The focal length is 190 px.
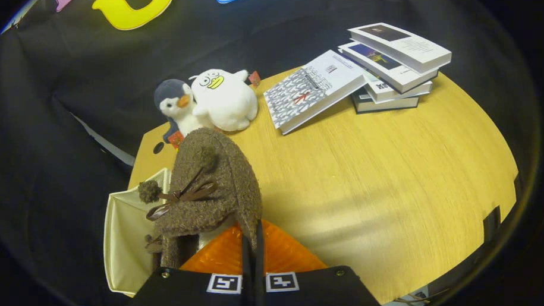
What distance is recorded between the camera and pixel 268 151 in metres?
0.459

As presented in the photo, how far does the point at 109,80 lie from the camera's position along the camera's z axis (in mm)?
560

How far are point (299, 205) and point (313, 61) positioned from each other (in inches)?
16.99

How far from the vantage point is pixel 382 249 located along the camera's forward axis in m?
0.261

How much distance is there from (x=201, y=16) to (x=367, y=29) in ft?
1.836

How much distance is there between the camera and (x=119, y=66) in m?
0.535

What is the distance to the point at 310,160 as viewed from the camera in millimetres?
409

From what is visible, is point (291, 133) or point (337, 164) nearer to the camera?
point (337, 164)

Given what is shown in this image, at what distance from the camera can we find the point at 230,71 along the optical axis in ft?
2.293

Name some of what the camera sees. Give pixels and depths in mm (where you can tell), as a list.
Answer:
- white duck (223, 98): 454 mm
- dark ribbon bow (178, 196)
- wooden table (372, 193): 324 mm
- storage box (125, 234): 286 mm
- brown fuzzy shoe (209, 186)

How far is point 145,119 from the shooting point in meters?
0.777

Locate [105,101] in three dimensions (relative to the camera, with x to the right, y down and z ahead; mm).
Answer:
(-761, -267, 626)

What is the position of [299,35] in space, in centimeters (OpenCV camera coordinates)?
(12.0, -51.8, 62.6)

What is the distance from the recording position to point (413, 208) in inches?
10.72

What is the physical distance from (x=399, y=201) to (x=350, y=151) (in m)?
0.158

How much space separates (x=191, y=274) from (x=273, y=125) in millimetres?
455

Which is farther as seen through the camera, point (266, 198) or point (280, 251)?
point (266, 198)
